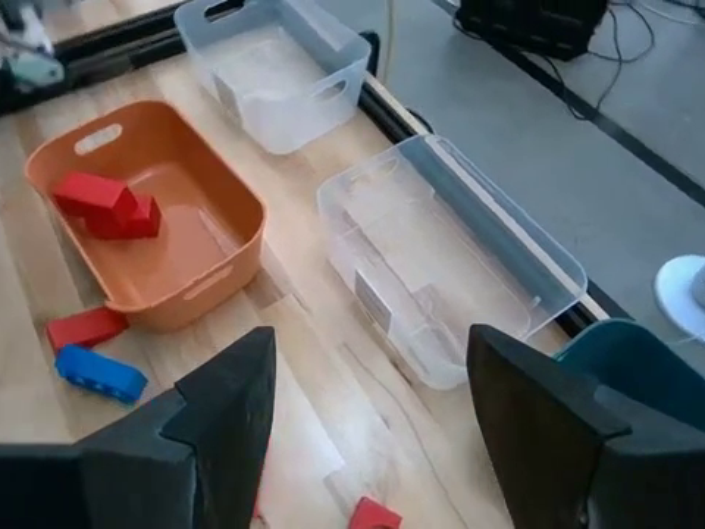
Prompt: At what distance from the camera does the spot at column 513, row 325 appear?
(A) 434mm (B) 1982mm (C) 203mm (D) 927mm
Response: A

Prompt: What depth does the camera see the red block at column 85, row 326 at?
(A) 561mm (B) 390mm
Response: B

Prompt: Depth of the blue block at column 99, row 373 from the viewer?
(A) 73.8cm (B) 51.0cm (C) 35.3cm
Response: C

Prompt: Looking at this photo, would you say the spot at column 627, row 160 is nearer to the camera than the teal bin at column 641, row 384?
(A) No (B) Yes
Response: A

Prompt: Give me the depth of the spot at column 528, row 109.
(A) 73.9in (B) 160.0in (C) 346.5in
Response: A

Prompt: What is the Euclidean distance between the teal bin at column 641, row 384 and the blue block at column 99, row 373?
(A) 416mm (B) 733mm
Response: A

